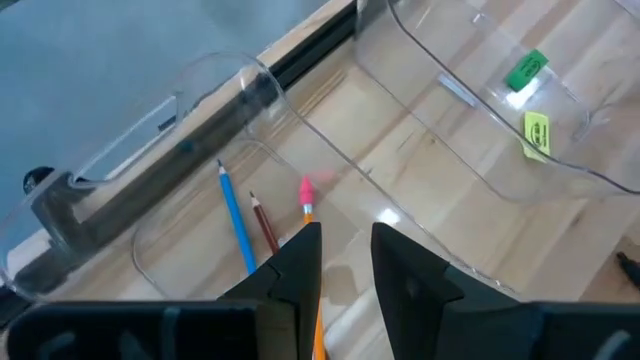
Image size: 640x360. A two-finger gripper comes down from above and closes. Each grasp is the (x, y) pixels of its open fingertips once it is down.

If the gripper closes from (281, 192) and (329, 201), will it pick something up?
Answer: Yes

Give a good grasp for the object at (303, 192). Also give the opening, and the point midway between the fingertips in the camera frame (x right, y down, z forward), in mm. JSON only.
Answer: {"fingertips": [[287, 198], [325, 196]], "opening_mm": 33, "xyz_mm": [-14, 13, 281]}

